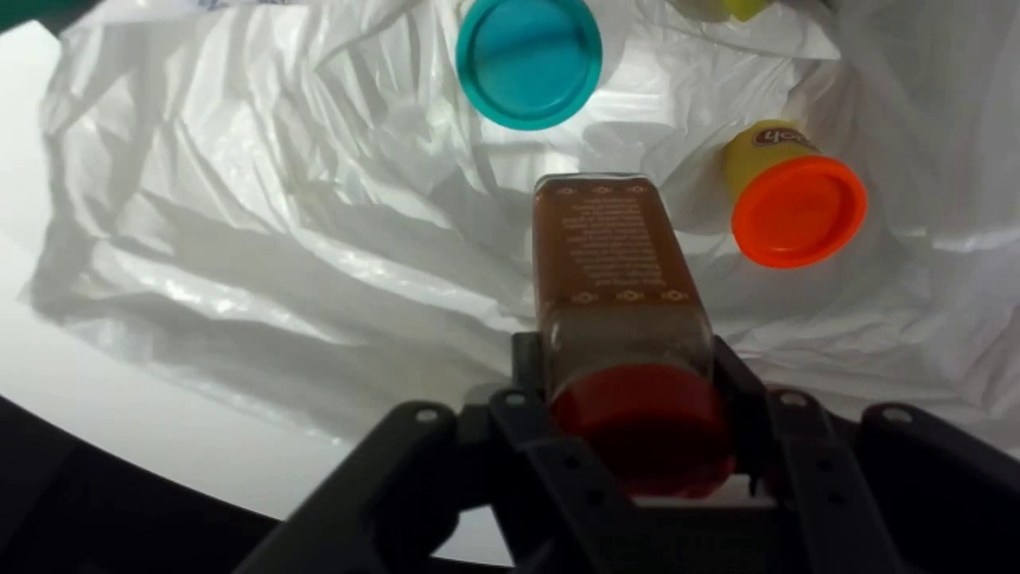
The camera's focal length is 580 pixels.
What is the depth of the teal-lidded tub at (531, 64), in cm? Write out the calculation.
True size ≈ 5.1 cm
Edges: (456, 65), (602, 65)
Size in the image = 602 - 456 = 146 px
Distance = focal length × true size / size in the image = 580 × 5.1 / 146 = 20.3 cm
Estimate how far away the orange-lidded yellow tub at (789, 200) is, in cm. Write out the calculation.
True size ≈ 6.6 cm
Edges: (784, 120), (807, 266)
Size in the image = √((807 - 784)² + (266 - 120)²) = 148 px
Distance = focal length × true size / size in the image = 580 × 6.6 / 148 = 25.9 cm
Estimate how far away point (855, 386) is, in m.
0.339
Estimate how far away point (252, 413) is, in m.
0.443
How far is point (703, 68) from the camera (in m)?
0.251
